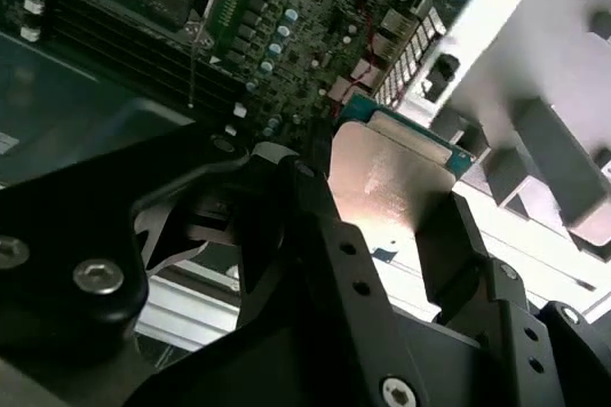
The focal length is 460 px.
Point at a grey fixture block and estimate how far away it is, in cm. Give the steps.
Position in the image: (594, 212)
Endpoints: (549, 188), (588, 156)
Size in pixels = sqrt((588 - 549)**2 + (188 - 156)**2) = 50 px
Physical size ~ 2.9 cm
Distance from the camera = focal length * physical size / size in pixels = 460 * 2.9 / 50 = 26.7 cm
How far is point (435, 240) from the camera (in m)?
0.147
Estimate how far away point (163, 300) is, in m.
0.514
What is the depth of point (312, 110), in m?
0.349
